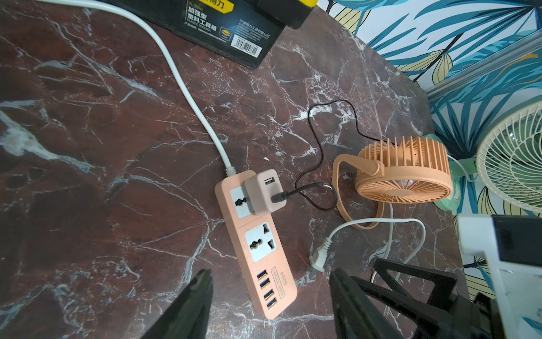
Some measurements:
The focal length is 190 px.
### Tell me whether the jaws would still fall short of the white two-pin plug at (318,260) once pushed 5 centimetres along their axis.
Yes.

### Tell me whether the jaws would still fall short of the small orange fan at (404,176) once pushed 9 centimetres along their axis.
Yes.

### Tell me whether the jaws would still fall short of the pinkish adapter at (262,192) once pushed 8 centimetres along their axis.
Yes.

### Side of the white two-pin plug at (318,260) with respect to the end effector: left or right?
right

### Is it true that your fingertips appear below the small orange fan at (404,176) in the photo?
Yes.

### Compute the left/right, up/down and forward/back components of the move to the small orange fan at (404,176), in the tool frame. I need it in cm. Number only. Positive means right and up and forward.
18.4, -3.8, 16.5

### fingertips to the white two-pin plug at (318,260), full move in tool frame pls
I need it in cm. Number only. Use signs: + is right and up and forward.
6.8, -14.0, 12.2

